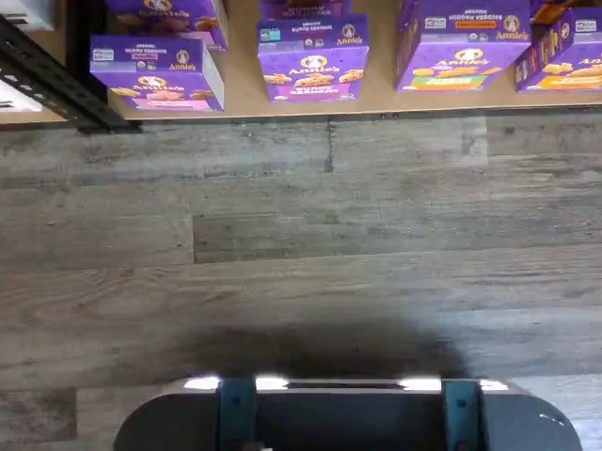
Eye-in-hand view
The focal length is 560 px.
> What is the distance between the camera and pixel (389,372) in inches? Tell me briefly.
36.7 in from the camera.
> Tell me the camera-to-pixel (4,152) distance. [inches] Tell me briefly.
Estimated at 38.3 in.
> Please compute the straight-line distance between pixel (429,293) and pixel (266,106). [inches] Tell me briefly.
Close to 15.9 in.
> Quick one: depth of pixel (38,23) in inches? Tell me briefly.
That's 34.3 in.
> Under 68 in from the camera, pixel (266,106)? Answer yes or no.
Yes
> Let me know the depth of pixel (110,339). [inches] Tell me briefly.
Looks like 37.2 in.
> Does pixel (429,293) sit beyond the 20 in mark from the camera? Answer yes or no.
Yes
